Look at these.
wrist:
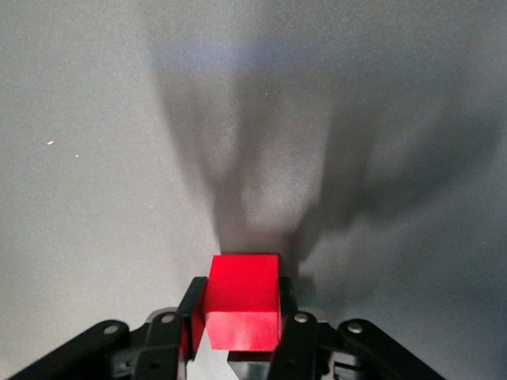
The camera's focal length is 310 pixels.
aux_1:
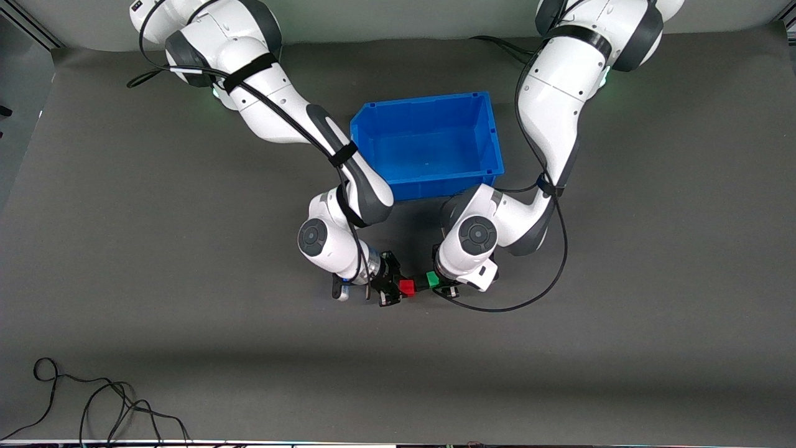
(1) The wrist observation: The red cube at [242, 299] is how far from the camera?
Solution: 5.6 inches
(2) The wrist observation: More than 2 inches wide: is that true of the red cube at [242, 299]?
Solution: no
